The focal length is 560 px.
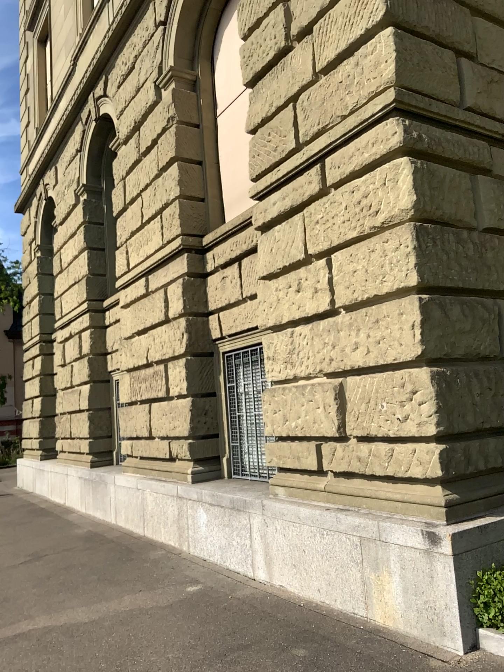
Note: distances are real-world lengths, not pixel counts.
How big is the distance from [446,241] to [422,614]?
8.34ft

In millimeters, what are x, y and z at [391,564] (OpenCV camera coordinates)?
(929, 1560, 3721)

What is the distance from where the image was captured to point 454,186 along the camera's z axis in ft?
14.2

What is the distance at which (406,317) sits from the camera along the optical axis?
3887 mm

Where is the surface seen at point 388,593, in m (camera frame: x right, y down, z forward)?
(0.91, 1.75, 3.71)

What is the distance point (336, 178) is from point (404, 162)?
0.65 m

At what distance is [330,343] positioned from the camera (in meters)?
4.47

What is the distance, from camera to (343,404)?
431 centimetres

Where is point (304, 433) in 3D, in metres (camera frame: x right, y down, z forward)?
(0.45, 0.87, 4.71)

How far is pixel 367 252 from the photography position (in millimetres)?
4184

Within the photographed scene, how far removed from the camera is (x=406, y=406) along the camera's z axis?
3.82 meters

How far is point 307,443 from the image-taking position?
4676 mm

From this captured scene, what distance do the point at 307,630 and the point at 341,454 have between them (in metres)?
1.25

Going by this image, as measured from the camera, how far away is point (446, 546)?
338 centimetres

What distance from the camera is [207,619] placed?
4055mm

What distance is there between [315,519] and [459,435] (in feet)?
4.16
